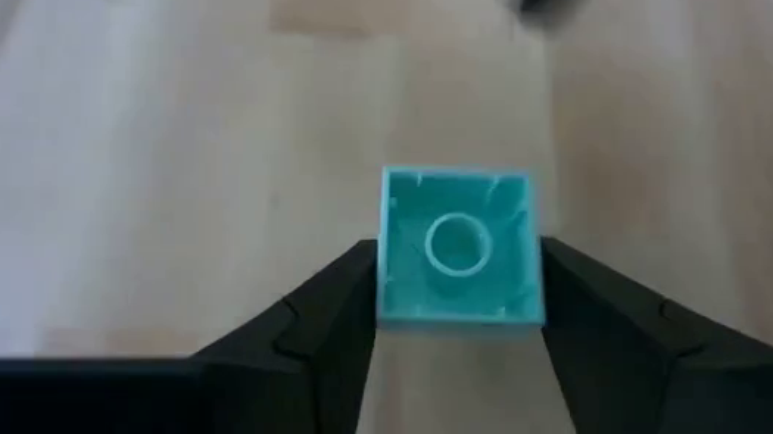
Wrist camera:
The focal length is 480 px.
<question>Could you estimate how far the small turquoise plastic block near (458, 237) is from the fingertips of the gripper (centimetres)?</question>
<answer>Approx. 1.5 cm.</answer>
